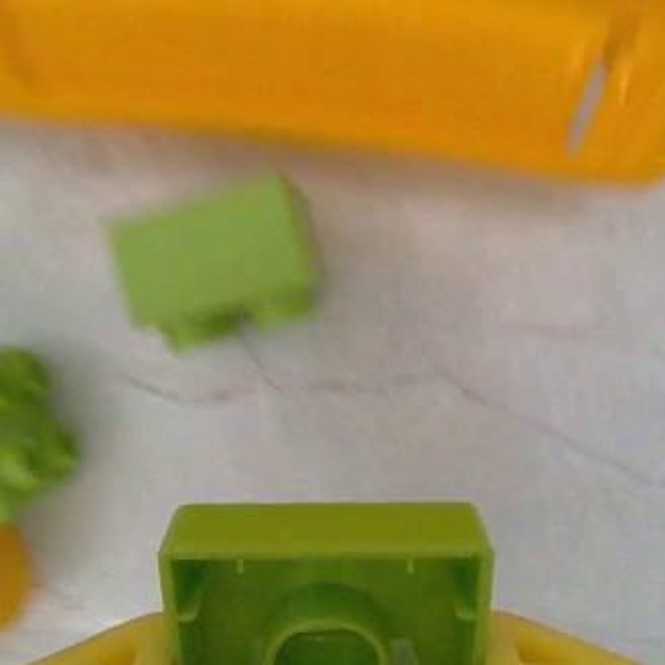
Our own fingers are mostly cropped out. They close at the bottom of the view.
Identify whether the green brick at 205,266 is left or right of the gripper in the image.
left
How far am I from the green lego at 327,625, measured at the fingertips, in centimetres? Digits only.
1.9
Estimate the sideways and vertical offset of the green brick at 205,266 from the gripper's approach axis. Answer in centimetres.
2.0 left; 2.8 up
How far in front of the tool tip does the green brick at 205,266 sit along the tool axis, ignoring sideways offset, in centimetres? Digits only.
5.7
